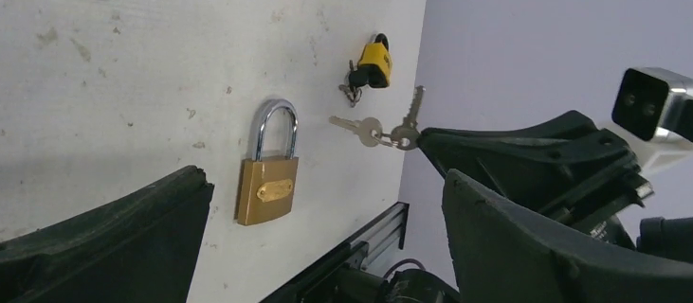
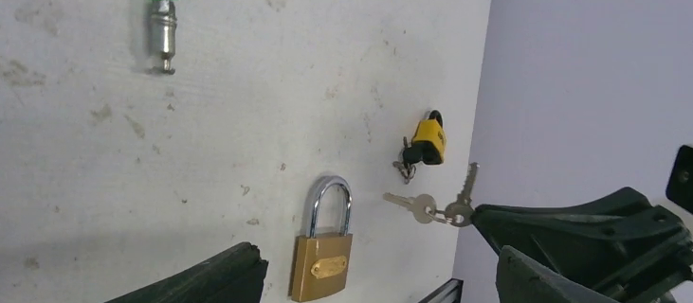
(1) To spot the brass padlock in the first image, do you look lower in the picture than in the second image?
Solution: no
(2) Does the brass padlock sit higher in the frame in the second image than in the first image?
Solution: no
